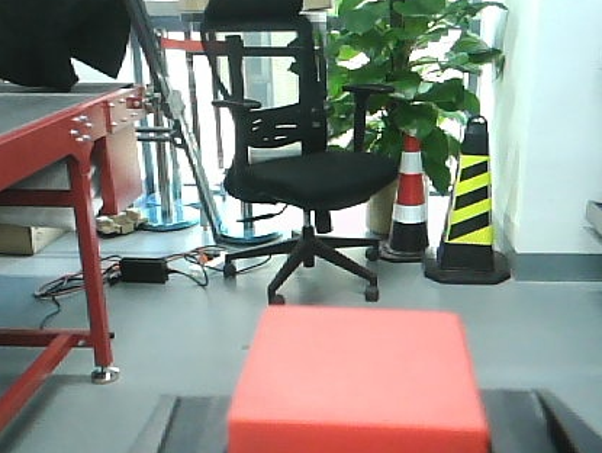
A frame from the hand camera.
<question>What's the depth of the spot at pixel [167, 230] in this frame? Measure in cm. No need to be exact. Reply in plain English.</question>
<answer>The distance between the lens and the spot at pixel [167, 230] is 341 cm.</answer>
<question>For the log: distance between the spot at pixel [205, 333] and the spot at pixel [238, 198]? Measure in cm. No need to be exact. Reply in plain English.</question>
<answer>Straight-line distance, the spot at pixel [205, 333] to the spot at pixel [238, 198]: 53 cm.</answer>
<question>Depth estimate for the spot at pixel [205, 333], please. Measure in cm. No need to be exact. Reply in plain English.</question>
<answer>The estimated depth of the spot at pixel [205, 333] from the camera is 237 cm.</answer>
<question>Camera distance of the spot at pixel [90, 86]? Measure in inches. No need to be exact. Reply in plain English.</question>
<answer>The spot at pixel [90, 86] lies at roughly 92 in from the camera.</answer>
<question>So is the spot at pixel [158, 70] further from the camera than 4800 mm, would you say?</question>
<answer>no</answer>
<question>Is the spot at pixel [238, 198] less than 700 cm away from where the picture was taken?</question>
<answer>yes</answer>
